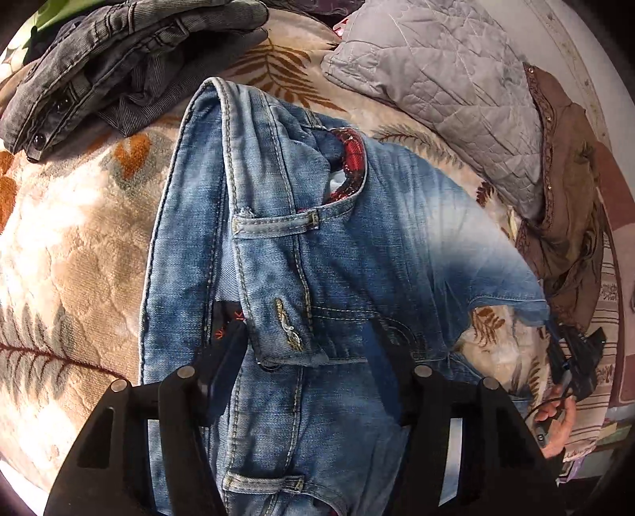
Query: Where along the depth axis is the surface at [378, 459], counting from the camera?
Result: Around 13.9 cm
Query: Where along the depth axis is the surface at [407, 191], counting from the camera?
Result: Around 21.0 cm
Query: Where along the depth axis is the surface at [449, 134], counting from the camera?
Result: Around 30.6 cm
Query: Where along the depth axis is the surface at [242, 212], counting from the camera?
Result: Around 13.2 cm
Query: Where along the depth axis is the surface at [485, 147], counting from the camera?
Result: Around 29.5 cm
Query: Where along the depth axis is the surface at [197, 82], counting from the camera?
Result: Around 16.3 cm
